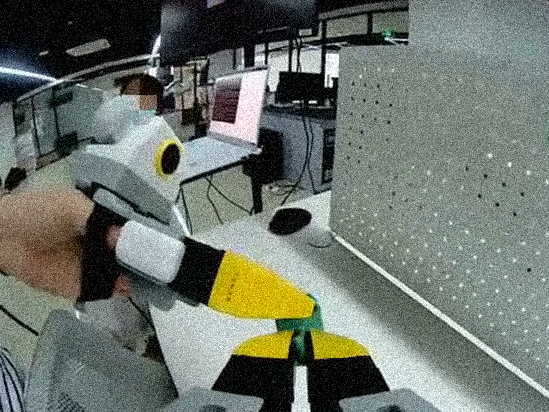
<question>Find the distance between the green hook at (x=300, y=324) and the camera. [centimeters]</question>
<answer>11.5 centimeters</answer>
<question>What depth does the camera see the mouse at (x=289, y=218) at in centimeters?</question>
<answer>55.9 centimeters</answer>
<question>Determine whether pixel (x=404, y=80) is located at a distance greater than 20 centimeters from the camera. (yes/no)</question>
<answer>yes</answer>
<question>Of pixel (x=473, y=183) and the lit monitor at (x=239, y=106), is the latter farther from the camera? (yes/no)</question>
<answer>yes</answer>
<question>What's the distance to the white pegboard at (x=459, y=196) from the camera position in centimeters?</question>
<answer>24.6 centimeters</answer>
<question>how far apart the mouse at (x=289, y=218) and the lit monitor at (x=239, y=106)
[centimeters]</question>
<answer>39.9 centimeters</answer>
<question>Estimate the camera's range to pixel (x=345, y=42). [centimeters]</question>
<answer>353.0 centimeters</answer>
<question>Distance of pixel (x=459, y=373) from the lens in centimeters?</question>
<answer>20.5 centimeters</answer>
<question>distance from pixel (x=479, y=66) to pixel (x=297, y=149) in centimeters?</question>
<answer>230.9 centimeters</answer>
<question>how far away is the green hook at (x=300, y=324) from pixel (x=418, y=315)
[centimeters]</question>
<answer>30.7 centimeters</answer>
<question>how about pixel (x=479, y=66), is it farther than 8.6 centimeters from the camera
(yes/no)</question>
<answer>yes</answer>
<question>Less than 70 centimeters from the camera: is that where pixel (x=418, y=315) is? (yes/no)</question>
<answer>yes</answer>
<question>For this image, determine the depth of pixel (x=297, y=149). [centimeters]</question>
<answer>244.3 centimeters</answer>
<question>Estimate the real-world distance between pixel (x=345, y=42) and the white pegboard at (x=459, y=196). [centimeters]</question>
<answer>445.3 centimeters</answer>
